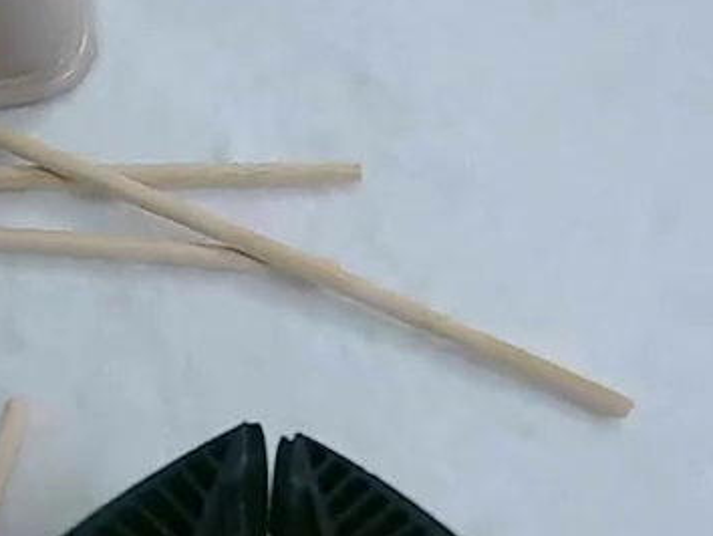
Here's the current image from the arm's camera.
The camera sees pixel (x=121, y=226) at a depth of 23.1 cm.
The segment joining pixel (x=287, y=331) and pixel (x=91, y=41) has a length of 10.2 cm.
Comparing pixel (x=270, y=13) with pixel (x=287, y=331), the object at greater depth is pixel (x=270, y=13).
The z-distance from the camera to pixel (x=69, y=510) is 19.8 cm.
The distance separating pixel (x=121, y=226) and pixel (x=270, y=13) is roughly 7.6 cm.
